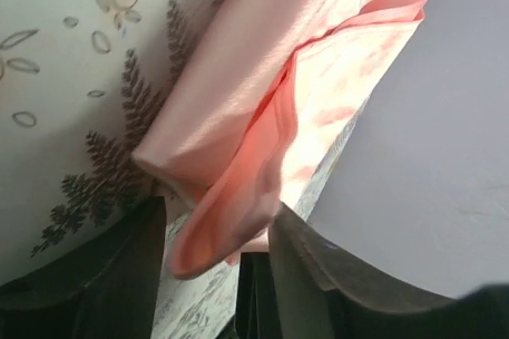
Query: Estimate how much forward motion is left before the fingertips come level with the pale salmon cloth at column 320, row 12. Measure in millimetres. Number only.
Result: 33
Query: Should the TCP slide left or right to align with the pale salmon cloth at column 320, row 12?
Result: right
